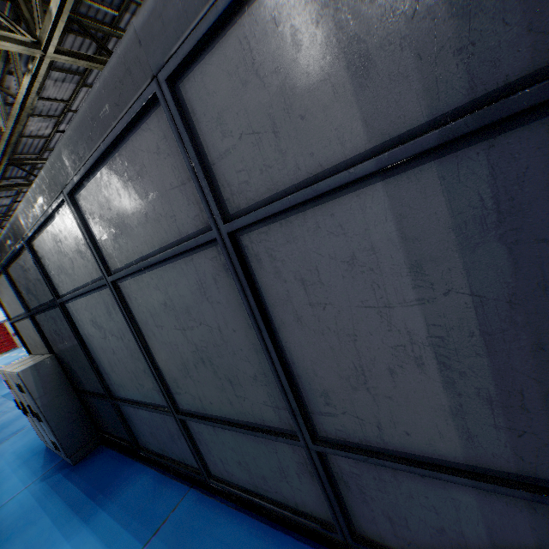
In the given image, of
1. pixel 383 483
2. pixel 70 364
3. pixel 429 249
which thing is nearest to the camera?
pixel 429 249

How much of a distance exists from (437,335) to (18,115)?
1041 cm

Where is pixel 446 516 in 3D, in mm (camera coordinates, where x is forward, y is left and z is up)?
(1830, -1147, -1616)

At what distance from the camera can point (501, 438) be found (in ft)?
4.79

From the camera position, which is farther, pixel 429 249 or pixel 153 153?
pixel 153 153

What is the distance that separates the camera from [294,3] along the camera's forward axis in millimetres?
1271

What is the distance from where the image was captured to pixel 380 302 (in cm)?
155

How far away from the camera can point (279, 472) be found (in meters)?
2.73

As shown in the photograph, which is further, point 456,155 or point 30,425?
point 30,425

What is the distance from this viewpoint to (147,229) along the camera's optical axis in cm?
250

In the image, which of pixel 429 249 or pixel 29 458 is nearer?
pixel 429 249

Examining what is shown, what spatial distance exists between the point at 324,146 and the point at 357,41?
0.43m

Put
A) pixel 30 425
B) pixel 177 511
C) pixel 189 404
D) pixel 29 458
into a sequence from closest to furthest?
pixel 189 404
pixel 177 511
pixel 29 458
pixel 30 425

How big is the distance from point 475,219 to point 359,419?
1495 mm

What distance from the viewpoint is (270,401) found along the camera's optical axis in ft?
7.90

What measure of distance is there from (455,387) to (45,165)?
13.7ft

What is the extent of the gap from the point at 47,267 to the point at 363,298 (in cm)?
478

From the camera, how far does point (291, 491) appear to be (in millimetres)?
2738

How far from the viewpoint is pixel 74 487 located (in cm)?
489

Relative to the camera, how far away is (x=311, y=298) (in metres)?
1.80

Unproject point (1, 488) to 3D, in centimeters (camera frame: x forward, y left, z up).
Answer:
(573, 571, -447)

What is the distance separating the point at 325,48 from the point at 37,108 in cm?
1172

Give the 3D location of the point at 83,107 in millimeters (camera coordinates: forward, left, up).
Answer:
(2287, 1590, 1390)
